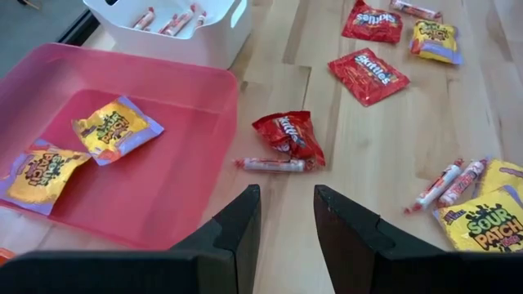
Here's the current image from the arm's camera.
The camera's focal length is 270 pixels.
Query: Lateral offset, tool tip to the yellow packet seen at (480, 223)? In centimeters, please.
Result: right 18.2
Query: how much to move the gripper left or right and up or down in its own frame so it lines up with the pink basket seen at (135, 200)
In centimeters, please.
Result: left 14.7, down 9.0
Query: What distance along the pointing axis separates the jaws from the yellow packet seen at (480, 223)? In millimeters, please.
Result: 101
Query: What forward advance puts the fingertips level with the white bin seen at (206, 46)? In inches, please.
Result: 9.7
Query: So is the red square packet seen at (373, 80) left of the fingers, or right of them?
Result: right
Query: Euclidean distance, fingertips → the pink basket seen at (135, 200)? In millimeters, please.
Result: 226
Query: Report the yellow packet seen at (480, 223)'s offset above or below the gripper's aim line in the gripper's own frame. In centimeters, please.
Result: down 8.6
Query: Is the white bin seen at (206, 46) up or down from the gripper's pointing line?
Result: up
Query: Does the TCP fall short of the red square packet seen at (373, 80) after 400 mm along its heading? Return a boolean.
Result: false
